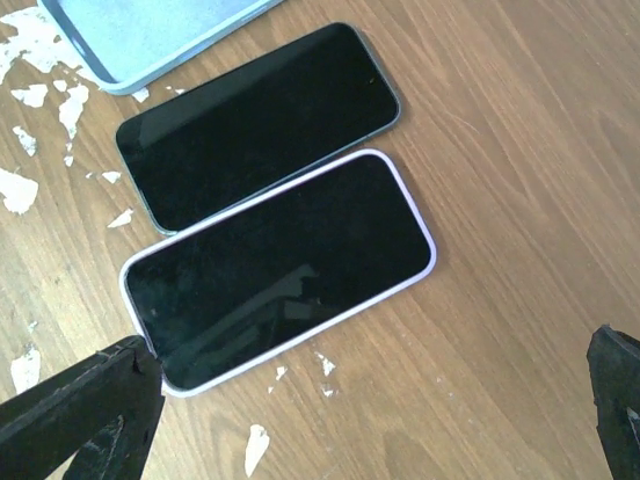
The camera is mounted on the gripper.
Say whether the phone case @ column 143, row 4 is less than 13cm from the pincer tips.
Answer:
no
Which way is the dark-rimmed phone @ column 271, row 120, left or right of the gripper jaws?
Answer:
left
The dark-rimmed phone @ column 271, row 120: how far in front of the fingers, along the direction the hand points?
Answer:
17.0cm
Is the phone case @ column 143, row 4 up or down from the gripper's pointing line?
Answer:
up
